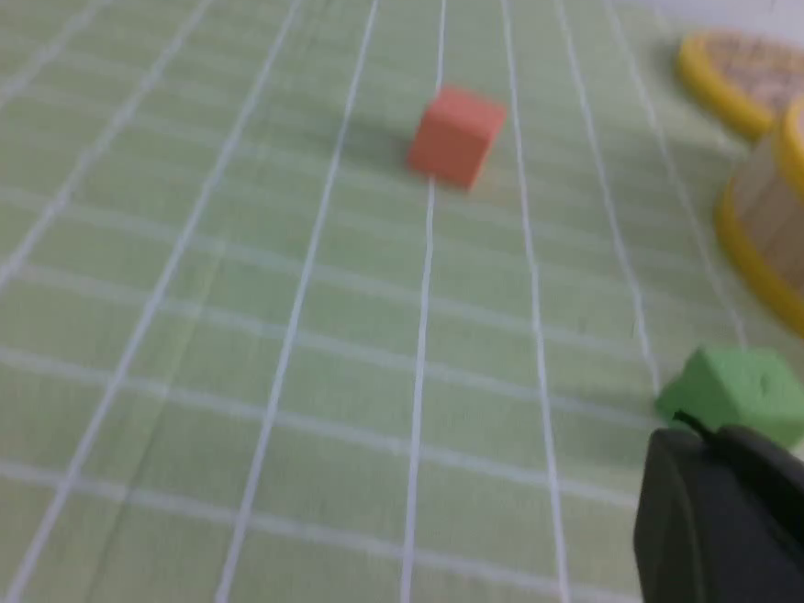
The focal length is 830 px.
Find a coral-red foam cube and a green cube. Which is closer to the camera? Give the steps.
Coral-red foam cube: at (462, 122), depth ≈ 38.1 cm
Green cube: at (735, 385), depth ≈ 28.5 cm
Compare the depths: 28.5 < 38.1
Closer: green cube
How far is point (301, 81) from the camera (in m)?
0.439
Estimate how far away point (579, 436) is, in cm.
29.1
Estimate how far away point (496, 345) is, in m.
0.317
